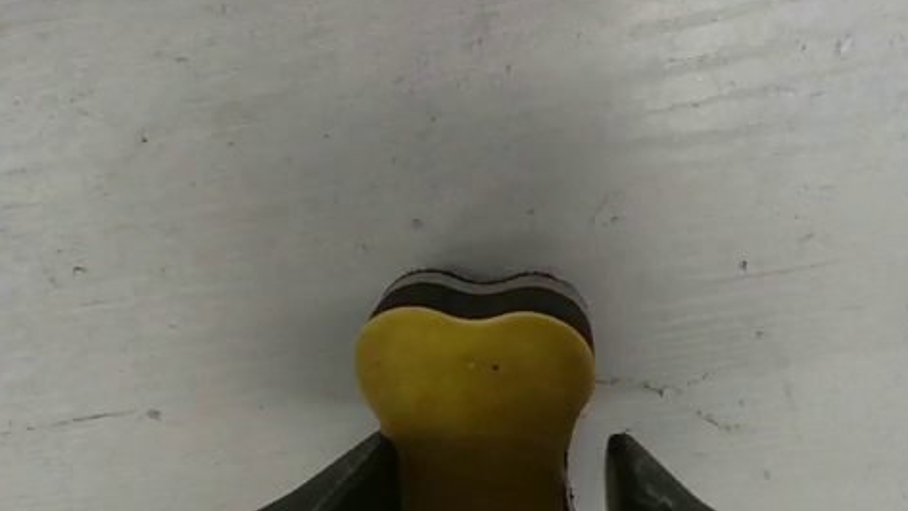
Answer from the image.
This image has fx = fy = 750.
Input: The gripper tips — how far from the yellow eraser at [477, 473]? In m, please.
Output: About 0.015 metres.
